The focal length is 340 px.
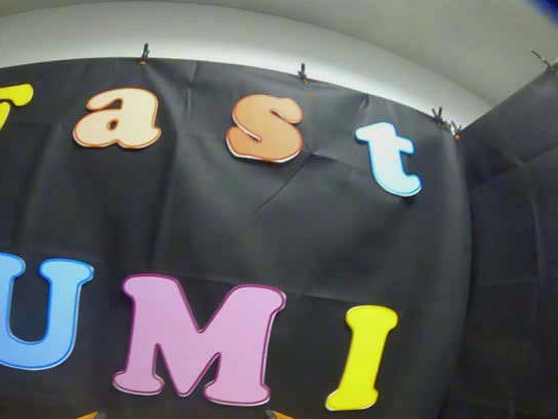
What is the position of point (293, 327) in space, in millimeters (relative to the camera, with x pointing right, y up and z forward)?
(26, -178, 418)

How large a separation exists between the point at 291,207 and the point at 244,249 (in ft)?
0.328

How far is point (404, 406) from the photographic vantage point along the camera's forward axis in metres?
0.439

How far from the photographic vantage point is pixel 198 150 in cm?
45.7

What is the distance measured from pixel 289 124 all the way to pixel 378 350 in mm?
419

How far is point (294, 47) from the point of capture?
62.7 cm

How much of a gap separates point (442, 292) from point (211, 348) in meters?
0.418

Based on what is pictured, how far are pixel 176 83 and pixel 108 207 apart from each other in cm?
27.2

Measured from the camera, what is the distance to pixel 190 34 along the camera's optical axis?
1.863ft

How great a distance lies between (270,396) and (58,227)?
15.61 inches

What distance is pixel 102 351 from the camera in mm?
328

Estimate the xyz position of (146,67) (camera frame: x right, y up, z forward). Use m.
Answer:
(-0.204, 0.297, 0.496)

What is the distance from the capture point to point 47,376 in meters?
0.290

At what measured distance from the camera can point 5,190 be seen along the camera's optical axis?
0.354m

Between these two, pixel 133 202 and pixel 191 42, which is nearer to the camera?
pixel 133 202

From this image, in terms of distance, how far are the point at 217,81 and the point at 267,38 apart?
8.43 inches

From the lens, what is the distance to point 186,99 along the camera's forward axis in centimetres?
49.0

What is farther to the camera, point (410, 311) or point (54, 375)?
point (410, 311)

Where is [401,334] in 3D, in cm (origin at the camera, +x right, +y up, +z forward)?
(21.4, -20.9, 47.2)

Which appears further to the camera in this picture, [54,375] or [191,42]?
[191,42]

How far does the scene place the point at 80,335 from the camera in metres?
0.326
